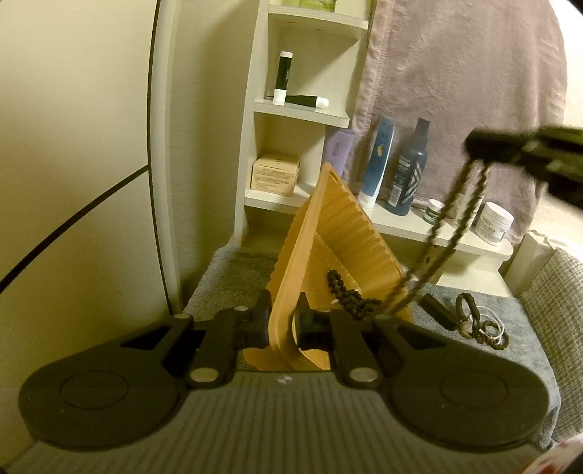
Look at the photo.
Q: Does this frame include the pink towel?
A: Yes.
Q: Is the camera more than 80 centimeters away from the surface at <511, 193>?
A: No.
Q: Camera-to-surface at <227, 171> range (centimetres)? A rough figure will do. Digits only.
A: 47
